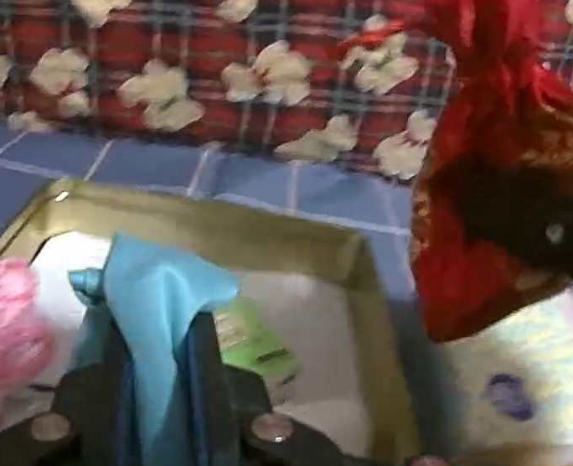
What is the distance between the camera and point (x=55, y=455), in cm?
6.5 centimetres
How far into the scene is point (x=372, y=71), counting from the camera, in cm?
44.7 centimetres
I'd like the distance from the camera to point (x=435, y=284). Report lengths in cm.
14.9 centimetres
